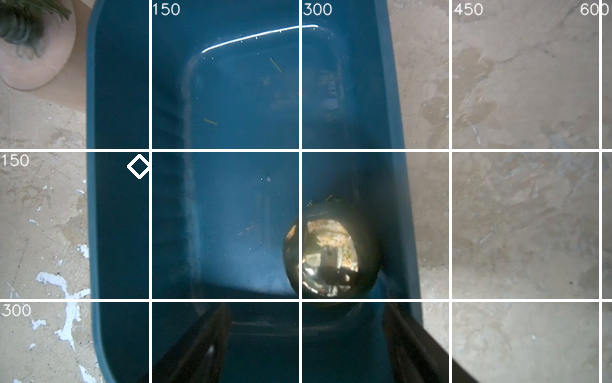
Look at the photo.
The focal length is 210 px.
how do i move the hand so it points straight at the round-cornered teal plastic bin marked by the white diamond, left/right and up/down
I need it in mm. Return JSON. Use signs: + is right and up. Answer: {"right_mm": -111, "up_mm": 38}
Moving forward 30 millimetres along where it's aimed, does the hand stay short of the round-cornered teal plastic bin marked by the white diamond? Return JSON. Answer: {"value": true}
